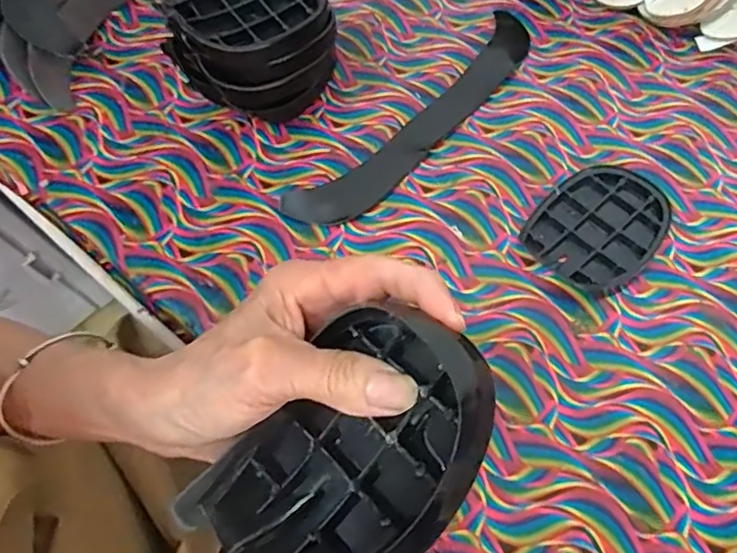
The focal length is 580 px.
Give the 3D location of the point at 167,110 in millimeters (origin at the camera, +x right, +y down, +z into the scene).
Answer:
(-172, -144, 515)

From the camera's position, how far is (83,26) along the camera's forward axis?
54.6 cm

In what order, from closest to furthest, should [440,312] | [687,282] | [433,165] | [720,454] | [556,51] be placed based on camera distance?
[440,312] → [720,454] → [687,282] → [433,165] → [556,51]

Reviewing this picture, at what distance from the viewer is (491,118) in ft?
1.61

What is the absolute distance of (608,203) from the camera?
0.43 meters

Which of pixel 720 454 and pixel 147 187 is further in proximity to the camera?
pixel 147 187

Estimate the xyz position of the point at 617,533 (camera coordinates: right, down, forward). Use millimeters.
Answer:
(154, 158, 355)

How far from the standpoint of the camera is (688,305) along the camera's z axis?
0.41m

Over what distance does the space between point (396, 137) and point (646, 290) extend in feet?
0.77

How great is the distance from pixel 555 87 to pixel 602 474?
0.33m

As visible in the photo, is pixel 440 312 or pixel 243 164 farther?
pixel 243 164

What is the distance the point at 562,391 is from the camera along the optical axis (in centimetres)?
39.1

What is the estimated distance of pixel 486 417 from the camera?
224 millimetres

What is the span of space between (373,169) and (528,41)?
0.697 feet

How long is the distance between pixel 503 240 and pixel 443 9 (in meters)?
0.26

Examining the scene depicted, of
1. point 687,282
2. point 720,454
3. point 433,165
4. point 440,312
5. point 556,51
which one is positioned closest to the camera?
point 440,312

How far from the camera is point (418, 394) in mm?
231

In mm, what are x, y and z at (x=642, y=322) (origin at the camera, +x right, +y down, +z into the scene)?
(199, 33, 405)

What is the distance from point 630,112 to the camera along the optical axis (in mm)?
485

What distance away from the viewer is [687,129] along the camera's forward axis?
1.553ft

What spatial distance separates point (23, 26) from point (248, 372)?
1.455ft

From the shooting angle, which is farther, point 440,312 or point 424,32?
point 424,32

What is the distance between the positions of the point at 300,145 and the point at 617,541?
370 millimetres
